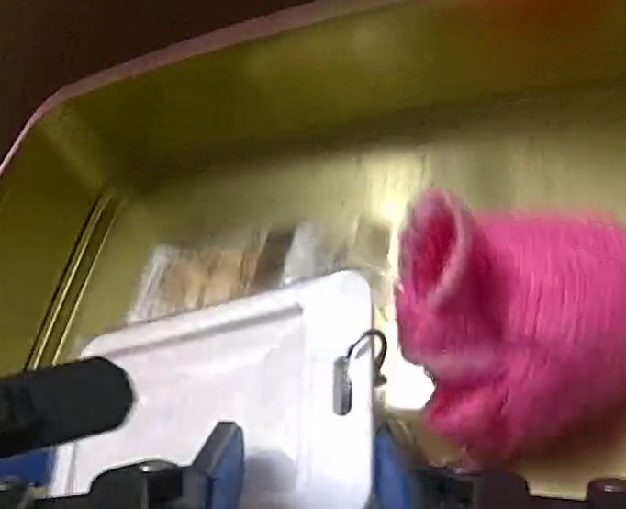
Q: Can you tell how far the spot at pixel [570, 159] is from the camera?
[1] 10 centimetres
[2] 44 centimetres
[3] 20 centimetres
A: [3]
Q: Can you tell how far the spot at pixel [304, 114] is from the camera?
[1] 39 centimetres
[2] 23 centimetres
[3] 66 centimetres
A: [2]
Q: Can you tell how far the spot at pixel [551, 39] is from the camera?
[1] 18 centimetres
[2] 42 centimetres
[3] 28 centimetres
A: [1]
